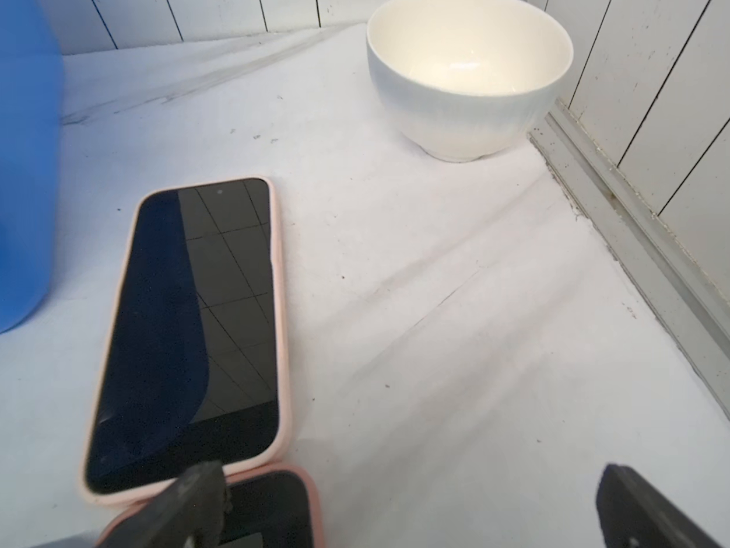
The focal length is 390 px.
Input: How much lateral travel brings the tool tip in line with the small white ceramic bowl @ 466,70?
Output: right 3.8 cm
Input: Looking down the gripper's axis, how far ahead of the tips is the small white ceramic bowl @ 466,70?
Output: 27.8 cm
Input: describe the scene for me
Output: A white marble-look surface holds a phone in a pale pink case, with part of a second pink-edged device at the bottom edge. A white bowl sits at the back right and a blue object is cut off at the left. White panelled walls with dark seams run behind, and dark gripper tips show at the bottom.
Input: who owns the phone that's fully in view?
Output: Can't tell from the photo.
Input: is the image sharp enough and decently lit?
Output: It's bright and mostly clear, though a bit soft overall.
